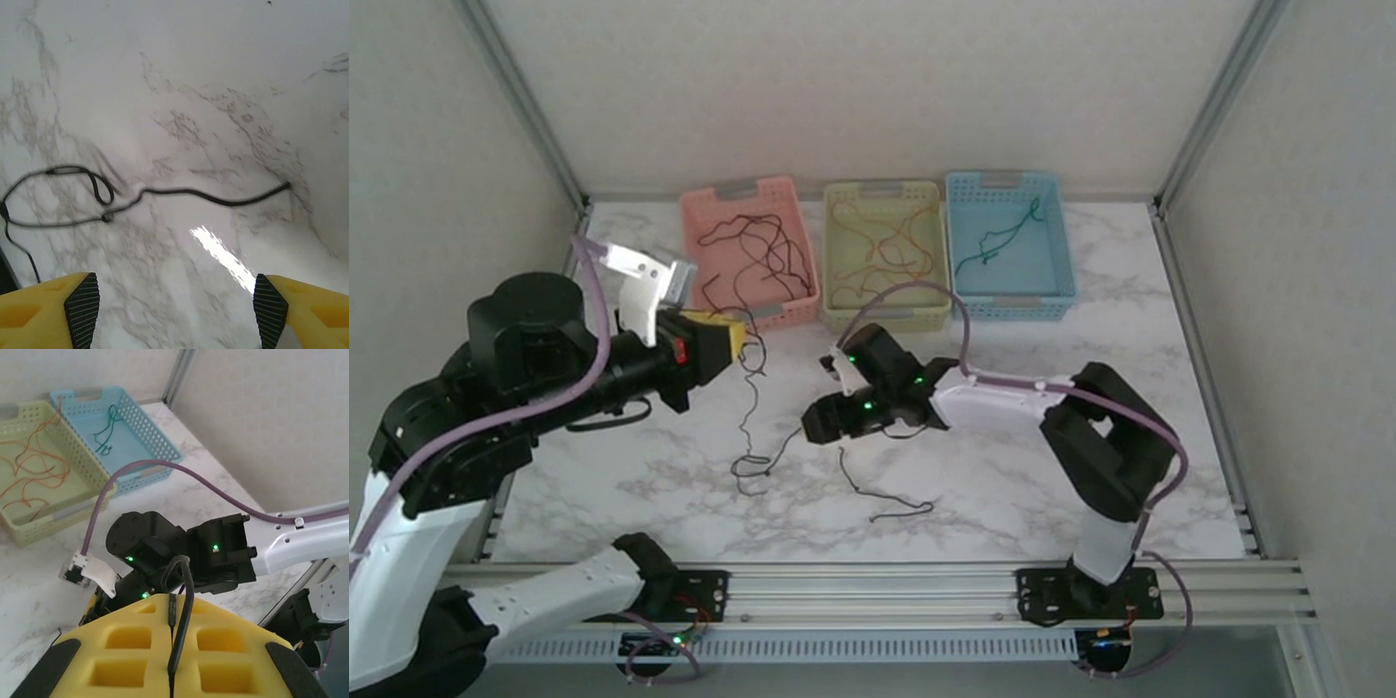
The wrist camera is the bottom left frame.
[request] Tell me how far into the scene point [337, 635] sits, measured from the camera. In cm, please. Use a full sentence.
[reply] Point [337, 635] is at a depth of 69.2 centimetres.
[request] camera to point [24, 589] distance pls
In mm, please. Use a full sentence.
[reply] Point [24, 589] sits 476 millimetres from the camera.
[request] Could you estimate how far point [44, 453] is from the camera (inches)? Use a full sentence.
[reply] Seen from the camera, point [44, 453] lies at a depth of 25.4 inches.
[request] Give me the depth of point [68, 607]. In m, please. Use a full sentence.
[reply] From the viewpoint of this photo, point [68, 607] is 0.486 metres away.
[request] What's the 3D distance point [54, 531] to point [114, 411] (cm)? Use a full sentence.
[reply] The real-world distance between point [54, 531] and point [114, 411] is approximately 42.5 centimetres.
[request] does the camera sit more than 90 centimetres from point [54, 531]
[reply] No
